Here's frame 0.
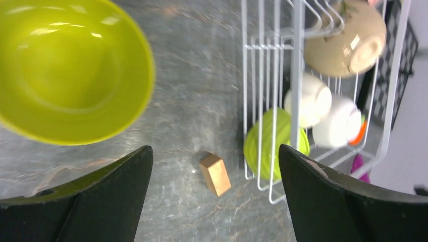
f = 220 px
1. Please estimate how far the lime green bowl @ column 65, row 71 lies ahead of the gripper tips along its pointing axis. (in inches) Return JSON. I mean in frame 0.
{"answer_in": 2.8}
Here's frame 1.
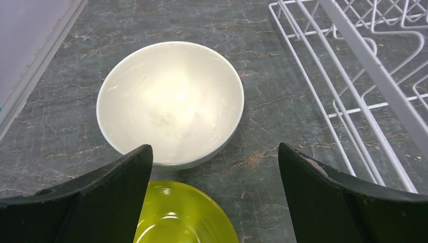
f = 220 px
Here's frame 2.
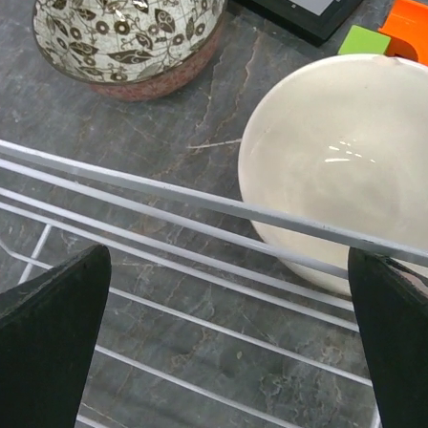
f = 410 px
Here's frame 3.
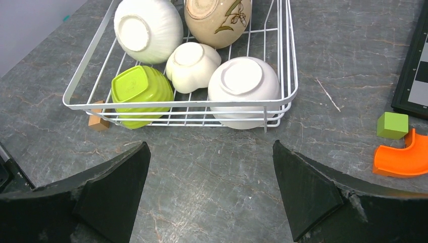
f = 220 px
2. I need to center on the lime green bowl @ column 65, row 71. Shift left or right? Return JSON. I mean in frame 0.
{"answer": "left"}
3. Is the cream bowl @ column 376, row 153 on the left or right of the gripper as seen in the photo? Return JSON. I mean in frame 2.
{"answer": "right"}
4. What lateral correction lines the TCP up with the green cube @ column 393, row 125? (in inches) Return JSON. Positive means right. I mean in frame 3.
{"right_in": 8.8}
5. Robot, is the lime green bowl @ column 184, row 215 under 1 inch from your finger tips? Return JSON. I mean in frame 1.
{"answer": false}
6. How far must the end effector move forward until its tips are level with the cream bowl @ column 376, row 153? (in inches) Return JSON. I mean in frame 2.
{"answer_in": 3.5}
